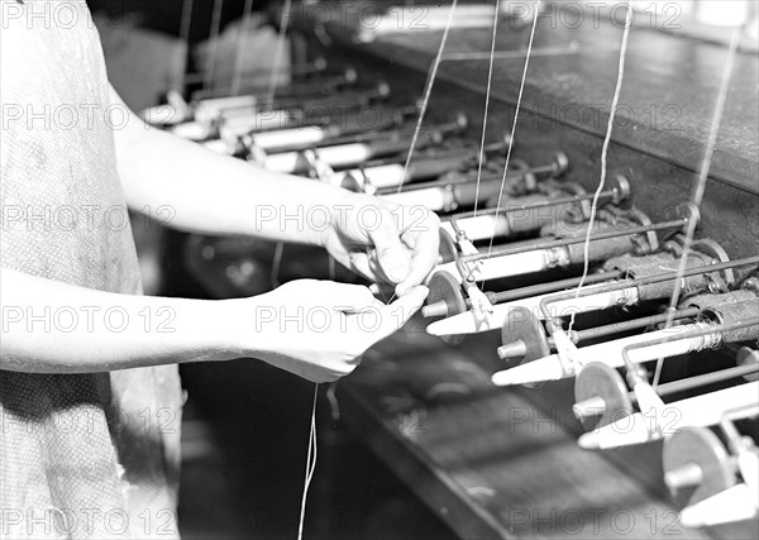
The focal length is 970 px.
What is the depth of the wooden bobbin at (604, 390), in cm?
77.4
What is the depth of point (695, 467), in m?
0.685
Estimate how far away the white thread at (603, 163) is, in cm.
111.1
